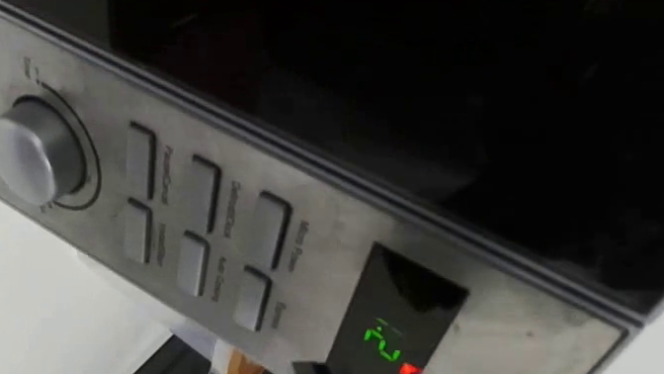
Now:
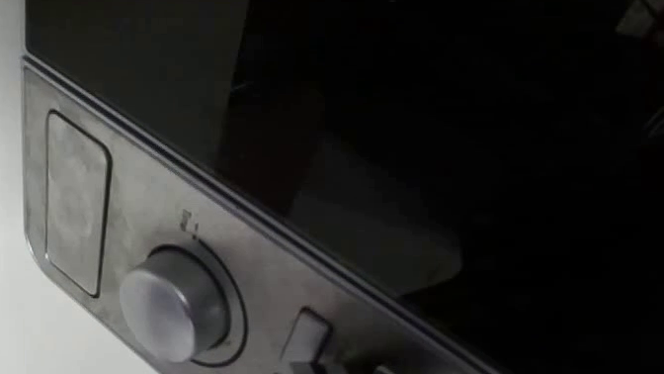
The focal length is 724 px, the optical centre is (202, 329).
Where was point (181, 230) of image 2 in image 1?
[27, 78]
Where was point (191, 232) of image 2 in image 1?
[34, 77]
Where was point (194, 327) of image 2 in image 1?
[52, 168]
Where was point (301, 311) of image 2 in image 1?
[132, 127]
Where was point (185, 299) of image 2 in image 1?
[39, 141]
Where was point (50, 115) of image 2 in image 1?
out of view
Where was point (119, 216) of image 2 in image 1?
out of view
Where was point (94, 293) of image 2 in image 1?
out of view
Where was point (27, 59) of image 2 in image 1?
out of view
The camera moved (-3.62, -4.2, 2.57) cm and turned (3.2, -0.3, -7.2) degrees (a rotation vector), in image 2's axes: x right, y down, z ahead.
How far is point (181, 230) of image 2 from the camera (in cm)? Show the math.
In image 1: (27, 78)
Lens distortion: small
Without the rotation = (27, 78) rotated by (-3.2, 0.3, 7.2) degrees = (64, 103)
Disparity in y = 103 - 230 = -127 px
Pixels from centre = 103 - 329 = -226 px
Depth = (focal length * move down - pixels from centre * move ahead) / disparity = (724 * (-4.2) - (-226) * 2.57) / (-127) = (-3040.8 - (-580.82)) / (-127) = -2459.98 / (-127) = 19.4 cm
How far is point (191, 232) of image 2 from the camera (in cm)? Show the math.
In image 1: (34, 77)
Lens distortion: small
Without the rotation = (34, 77) rotated by (-3.2, 0.3, 7.2) degrees = (71, 103)
Disparity in y = 103 - 232 = -129 px
Pixels from centre = 103 - 329 = -226 px
Depth = (focal length * move down - pixels from centre * move ahead) / disparity = (724 * (-4.2) - (-226) * 2.57) / (-129) = (-3040.8 - (-580.82)) / (-129) = -2459.98 / (-129) = 19.1 cm
